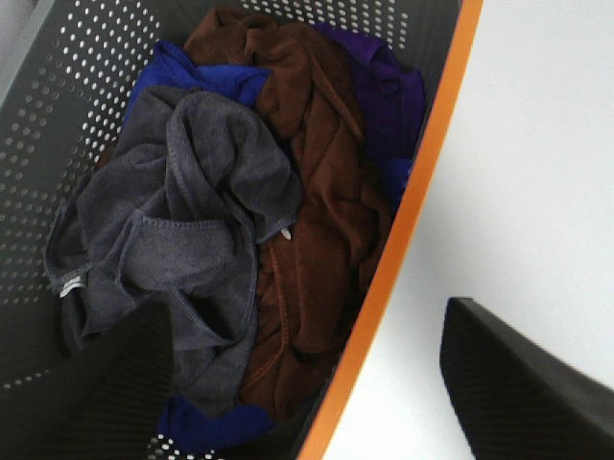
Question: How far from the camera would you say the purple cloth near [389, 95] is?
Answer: 39.3 cm or so.

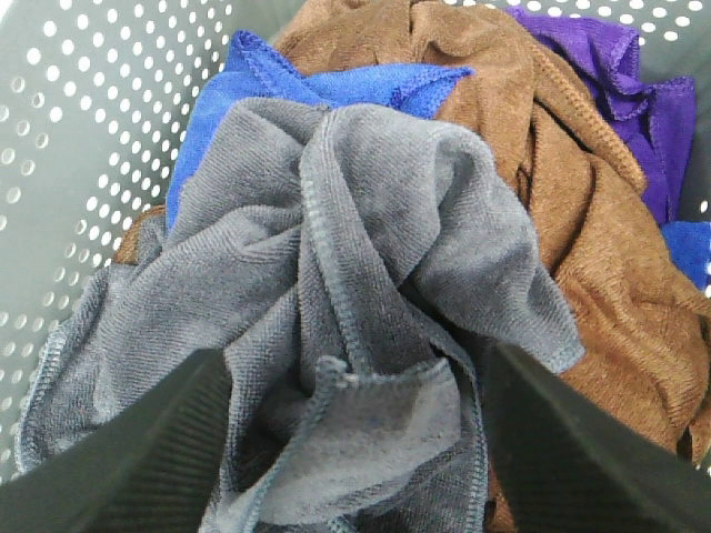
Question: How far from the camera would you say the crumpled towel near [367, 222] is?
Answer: 18.6 cm or so.

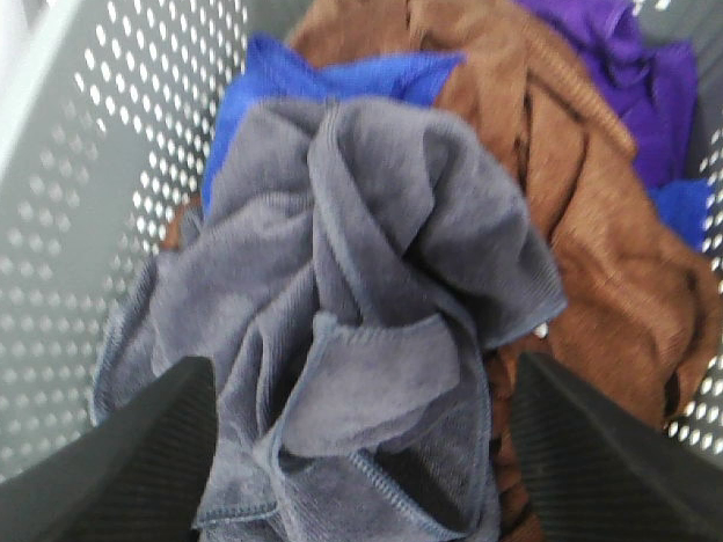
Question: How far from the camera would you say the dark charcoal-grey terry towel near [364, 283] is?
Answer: 22.1 cm or so.

